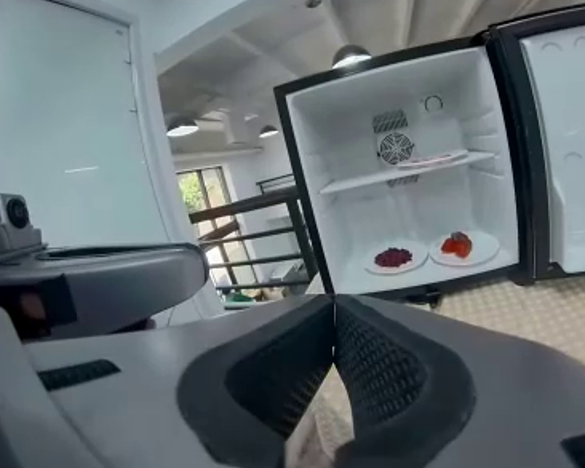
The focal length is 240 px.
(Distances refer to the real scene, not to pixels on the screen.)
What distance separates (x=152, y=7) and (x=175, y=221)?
1.618 metres

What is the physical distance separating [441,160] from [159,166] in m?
1.548

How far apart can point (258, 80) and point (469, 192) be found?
13.482 feet

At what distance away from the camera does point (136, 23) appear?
1.149 m

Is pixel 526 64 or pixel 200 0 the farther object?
pixel 200 0

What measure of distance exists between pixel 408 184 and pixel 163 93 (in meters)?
4.109

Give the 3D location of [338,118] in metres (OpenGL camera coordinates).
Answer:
(0.112, 0.292, -0.559)

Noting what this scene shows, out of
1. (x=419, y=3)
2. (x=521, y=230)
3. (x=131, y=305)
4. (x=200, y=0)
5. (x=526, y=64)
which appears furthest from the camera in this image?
(x=419, y=3)

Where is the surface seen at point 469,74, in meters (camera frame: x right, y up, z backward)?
(0.335, 0.296, -0.318)

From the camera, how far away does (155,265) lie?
10.1 cm

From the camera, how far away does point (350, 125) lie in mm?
561

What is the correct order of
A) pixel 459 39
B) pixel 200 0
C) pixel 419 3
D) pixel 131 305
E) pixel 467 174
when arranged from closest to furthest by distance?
pixel 131 305 → pixel 459 39 → pixel 467 174 → pixel 200 0 → pixel 419 3

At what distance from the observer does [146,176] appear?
138.5cm

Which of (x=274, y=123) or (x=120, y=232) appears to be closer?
(x=120, y=232)

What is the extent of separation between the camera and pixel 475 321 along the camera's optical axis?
1.160 feet

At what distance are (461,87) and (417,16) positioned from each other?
183.21 inches

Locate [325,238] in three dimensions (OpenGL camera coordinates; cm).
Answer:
(6.4, -1.0, -48.0)

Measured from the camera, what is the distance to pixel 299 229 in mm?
1428

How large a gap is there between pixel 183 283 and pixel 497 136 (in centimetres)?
48.6

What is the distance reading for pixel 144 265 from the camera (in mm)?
98

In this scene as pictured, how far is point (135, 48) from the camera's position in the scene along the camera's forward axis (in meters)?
1.199

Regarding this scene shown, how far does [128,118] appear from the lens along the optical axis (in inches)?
49.59

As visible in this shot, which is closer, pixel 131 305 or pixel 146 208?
pixel 131 305
